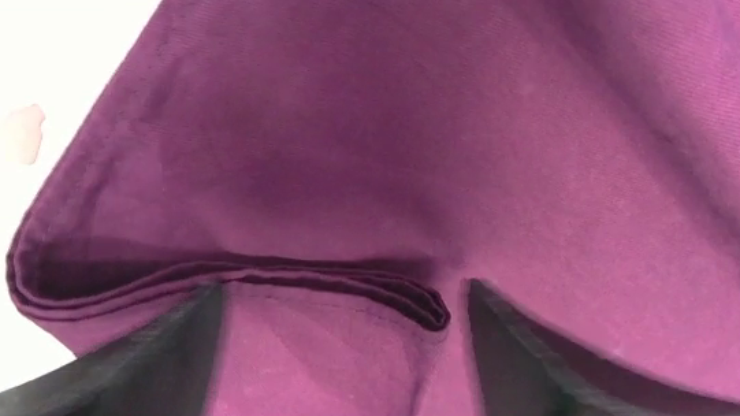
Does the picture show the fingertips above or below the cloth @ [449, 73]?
below
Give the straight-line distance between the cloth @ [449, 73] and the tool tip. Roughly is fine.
approximately 6 centimetres
